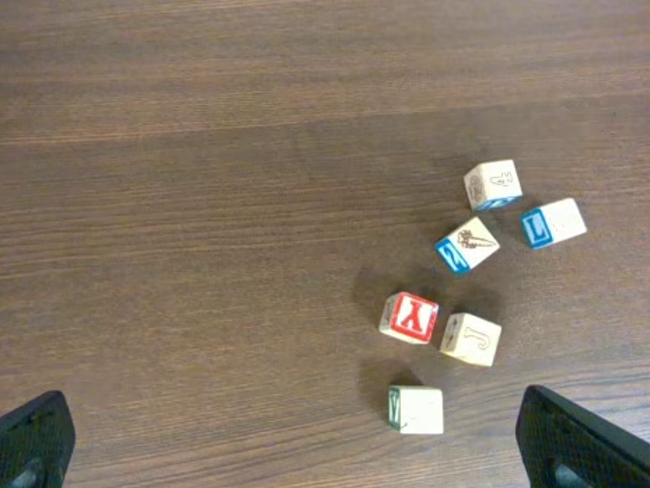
Right or left: which way to slide the gripper toward the blue-marked cube at 554,223?
Answer: right
Is the gripper going to be short of the pale cube at 413,400 even after moving 10 in in the direction it points?
Answer: nope
Which side of the fingers is the pale cube at 413,400 on, and how far over?
Answer: 3.2 in to the right
Tell me whether the jaws would still fall short of the blue-marked cube at 554,223 once pushed 21 in along their axis.
Answer: nope
Given the gripper's current pointing direction, how far ahead of the fingertips is the red-lettered cube at 411,310?
Answer: 8.2 in
